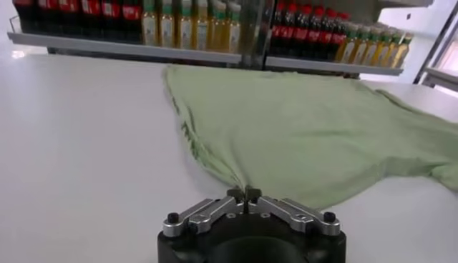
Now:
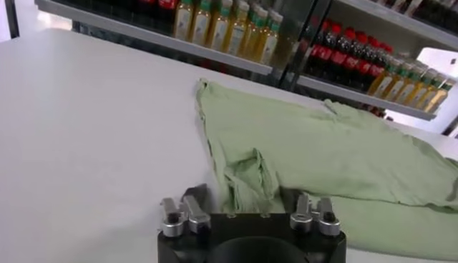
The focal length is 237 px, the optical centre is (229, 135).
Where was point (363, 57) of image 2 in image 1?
[323, 29]
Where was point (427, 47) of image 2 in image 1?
[385, 8]
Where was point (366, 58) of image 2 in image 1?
[326, 29]
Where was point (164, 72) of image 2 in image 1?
[136, 73]
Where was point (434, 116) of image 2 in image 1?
[401, 70]
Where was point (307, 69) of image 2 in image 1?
[274, 50]
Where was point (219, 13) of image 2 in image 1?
[181, 14]
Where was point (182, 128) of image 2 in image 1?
[154, 112]
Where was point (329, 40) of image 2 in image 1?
[288, 19]
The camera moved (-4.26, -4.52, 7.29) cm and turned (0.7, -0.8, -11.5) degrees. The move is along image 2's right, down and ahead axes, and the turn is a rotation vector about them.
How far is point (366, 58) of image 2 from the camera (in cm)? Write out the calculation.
Match in image 1: (326, 29)
Lens distortion: small
Corrected for the turn = (326, 29) rotated by (-0.7, 0.8, 11.5) degrees = (348, 54)
Disparity in x = 348 - 366 = -18 px
Pixels from centre = 348 - 229 = 119 px
Depth = (focal length * move right - pixels from centre * move ahead) / disparity = (237 * (-4.26) - 119 * 7.29) / (-18) = (-1009.62 - 867.51) / (-18) = -1877.13 / (-18) = 104.3 cm
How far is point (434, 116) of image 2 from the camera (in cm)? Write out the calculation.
Match in image 1: (401, 70)
Lens distortion: small
Corrected for the turn = (401, 70) rotated by (-0.7, 0.8, 11.5) degrees = (415, 109)
Disparity in x = 415 - 434 = -19 px
Pixels from centre = 415 - 229 = 186 px
Depth = (focal length * move right - pixels from centre * move ahead) / disparity = (237 * (-4.26) - 186 * 7.29) / (-19) = (-1009.62 - 1355.94) / (-19) = -2365.56 / (-19) = 124.5 cm
